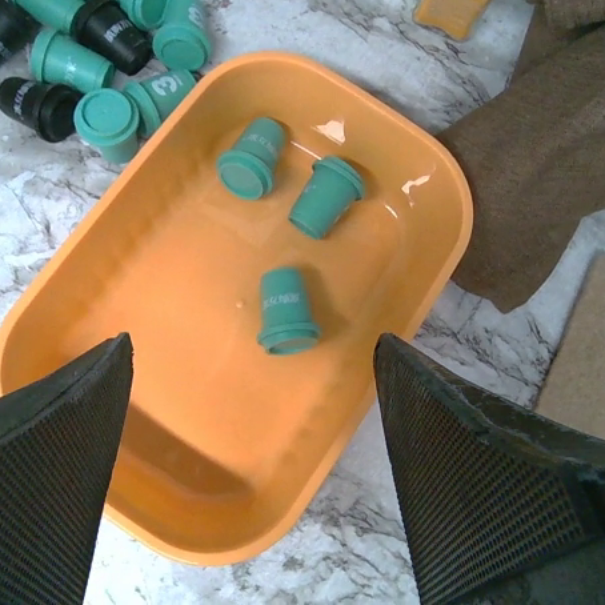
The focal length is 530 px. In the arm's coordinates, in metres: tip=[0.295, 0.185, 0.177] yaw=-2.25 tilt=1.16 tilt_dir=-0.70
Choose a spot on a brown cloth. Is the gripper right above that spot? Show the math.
Brown cloth: pixel (583, 137)
Spot straight below the gripper: (236, 395)
Error right in the picture ≈ 0.163 m
Error up in the picture ≈ 0.113 m
Picture right, in the arm's axes = (cos(yaw), sin(yaw)) = (cos(-2.25), sin(-2.25)) = (-0.628, -0.778)
Picture up, in the arm's axes = (-sin(yaw), cos(yaw)) = (0.778, -0.628)
Move = error right · picture right + error up · picture up = 0.163 · (-0.628, -0.778) + 0.113 · (0.778, -0.628) = (-0.014, -0.198) m
Target = tip + move = (0.295, 0.185) + (-0.014, -0.198) = (0.281, -0.013) m
Length of the move = √((-0.014)² + (-0.198)²) = 0.198 m
Lined up (within 0.02 m)? 0.198 ≥ 0.02, so no
